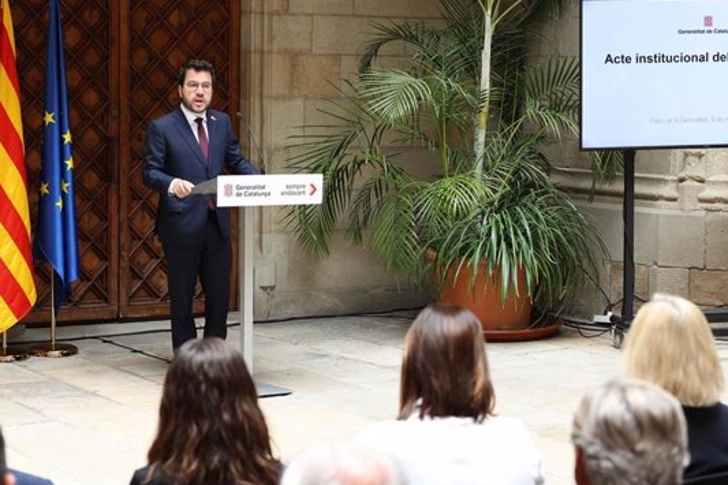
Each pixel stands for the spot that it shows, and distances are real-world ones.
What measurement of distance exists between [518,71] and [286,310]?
2216 millimetres

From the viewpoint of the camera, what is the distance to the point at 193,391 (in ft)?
21.8

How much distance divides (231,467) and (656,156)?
1241cm

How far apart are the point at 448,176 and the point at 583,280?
1.34 m

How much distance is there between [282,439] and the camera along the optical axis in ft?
42.3

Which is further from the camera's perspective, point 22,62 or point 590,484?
point 22,62

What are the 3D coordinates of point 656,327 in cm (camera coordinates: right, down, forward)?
(75, 22, 747)

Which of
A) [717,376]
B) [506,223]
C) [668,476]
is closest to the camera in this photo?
[668,476]

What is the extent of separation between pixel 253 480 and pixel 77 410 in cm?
744

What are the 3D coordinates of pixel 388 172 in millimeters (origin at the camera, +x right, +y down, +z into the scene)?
(154, -436, 18214)

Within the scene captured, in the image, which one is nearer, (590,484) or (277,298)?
(590,484)

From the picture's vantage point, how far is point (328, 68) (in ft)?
63.7

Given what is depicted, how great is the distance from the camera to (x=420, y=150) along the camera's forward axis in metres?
20.1

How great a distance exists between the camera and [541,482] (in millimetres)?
7219

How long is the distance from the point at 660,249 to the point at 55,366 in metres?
4.43

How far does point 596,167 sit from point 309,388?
13.2 ft

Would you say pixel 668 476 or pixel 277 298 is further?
pixel 277 298

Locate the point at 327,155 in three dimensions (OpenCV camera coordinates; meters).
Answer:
(-0.24, -0.56, 18.71)

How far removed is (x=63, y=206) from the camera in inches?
654

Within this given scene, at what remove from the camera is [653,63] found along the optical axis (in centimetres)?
1673

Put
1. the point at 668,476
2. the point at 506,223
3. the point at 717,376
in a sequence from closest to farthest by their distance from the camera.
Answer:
the point at 668,476 → the point at 717,376 → the point at 506,223

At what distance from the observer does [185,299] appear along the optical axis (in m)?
15.3

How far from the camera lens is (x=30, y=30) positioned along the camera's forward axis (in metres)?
17.6
